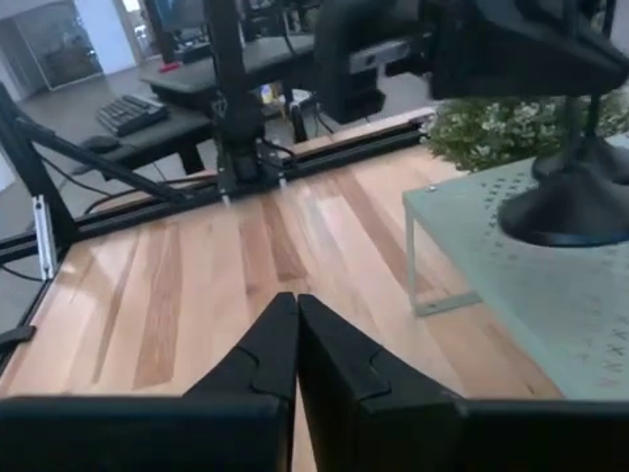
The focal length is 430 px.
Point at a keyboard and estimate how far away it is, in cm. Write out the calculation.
Location: (134, 112)
Opposite edges: (103, 125), (155, 102)
Apparent span = sqrt((155 - 103)**2 + (125 - 102)**2) = 57 px
Real span ~ 14.9 cm
Distance from the camera = focal length * real span / apparent span = 430 * 14.9 / 57 = 112.4 cm
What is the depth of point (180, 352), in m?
0.47
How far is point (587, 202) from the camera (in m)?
0.21
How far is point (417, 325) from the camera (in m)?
0.41
